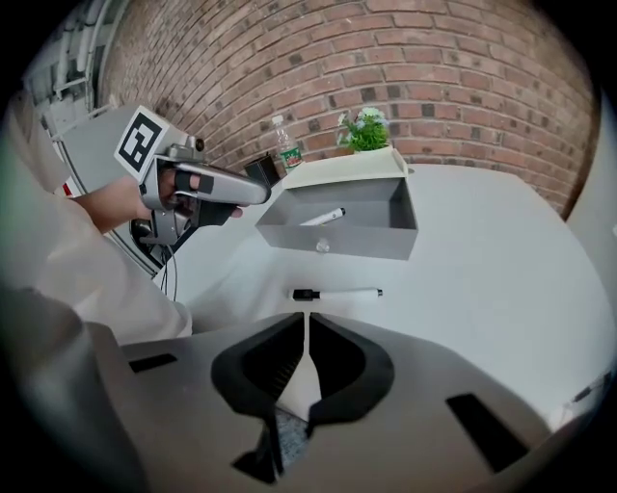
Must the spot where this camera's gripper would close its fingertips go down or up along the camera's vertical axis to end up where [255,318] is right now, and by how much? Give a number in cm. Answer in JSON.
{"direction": "down", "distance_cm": 4.6}

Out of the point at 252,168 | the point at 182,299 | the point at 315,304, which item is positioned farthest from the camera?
the point at 252,168

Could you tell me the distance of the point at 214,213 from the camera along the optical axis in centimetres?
18.8

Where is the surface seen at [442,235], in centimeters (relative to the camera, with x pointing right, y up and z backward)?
(21.0, 1.8, -18.0)

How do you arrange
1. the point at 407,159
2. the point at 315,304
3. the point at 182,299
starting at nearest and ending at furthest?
the point at 315,304, the point at 182,299, the point at 407,159

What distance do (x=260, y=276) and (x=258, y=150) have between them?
0.55 m

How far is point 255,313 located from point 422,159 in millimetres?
627

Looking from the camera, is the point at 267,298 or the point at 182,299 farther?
the point at 182,299

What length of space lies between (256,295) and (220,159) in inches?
28.74

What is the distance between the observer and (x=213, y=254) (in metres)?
0.33

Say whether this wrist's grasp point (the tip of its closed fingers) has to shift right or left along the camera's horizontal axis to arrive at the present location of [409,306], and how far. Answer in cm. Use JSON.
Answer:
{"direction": "right", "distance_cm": 11.8}

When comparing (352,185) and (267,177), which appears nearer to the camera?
(352,185)

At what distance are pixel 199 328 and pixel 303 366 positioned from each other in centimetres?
19.1

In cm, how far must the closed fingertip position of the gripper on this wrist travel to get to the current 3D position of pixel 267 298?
11.0

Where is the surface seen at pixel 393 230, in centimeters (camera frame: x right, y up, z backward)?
(9.4, 1.8, -14.9)

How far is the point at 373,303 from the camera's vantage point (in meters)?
0.15

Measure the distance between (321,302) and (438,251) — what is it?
17.9cm

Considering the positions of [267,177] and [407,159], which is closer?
[407,159]

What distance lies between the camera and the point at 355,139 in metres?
0.32

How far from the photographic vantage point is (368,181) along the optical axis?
0.24m

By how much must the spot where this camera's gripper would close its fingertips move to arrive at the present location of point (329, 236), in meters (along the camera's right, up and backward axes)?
(0.034, 0.067, -0.089)

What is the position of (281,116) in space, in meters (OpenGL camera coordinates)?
(-0.084, 0.390, -0.346)

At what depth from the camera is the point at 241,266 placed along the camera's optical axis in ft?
0.88

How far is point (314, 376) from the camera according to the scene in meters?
0.12

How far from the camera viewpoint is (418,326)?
0.12 meters

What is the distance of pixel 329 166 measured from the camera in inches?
12.28
